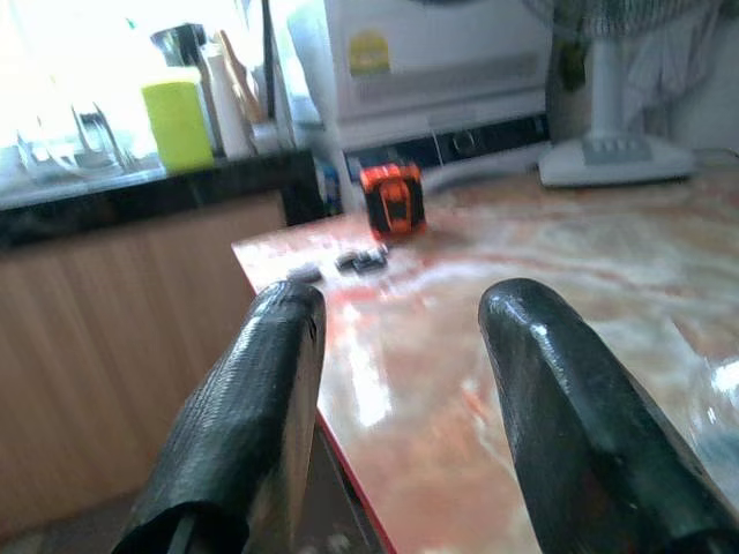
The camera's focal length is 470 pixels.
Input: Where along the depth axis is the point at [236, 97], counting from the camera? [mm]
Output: approximately 1034 mm
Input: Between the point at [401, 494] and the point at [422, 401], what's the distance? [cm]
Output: approximately 7.9 cm
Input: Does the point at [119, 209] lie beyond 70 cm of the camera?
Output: yes
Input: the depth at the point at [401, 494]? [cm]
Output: approximately 24.6 cm
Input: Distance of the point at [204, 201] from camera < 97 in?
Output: yes
